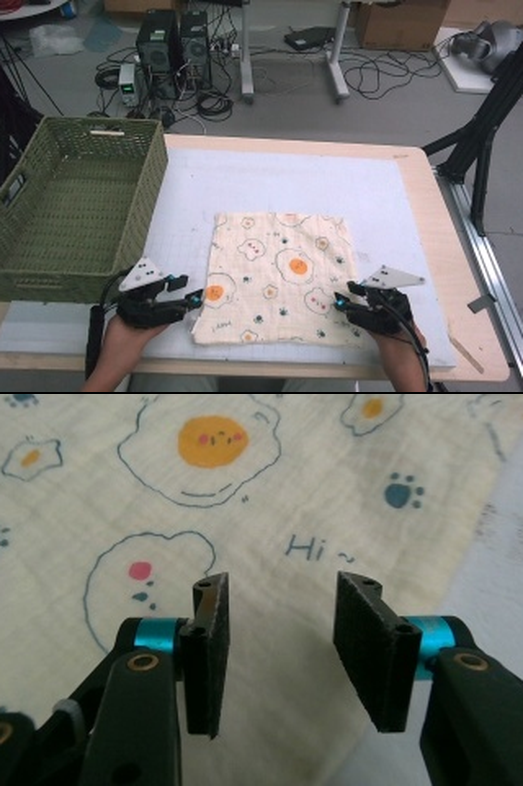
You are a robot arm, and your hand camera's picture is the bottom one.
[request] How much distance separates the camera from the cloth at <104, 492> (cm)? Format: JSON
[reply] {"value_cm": 14.9}
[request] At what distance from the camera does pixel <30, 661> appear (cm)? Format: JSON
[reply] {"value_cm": 11.3}
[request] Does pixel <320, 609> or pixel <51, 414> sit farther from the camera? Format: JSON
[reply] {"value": "pixel <51, 414>"}
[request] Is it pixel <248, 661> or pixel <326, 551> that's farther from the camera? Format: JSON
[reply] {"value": "pixel <326, 551>"}
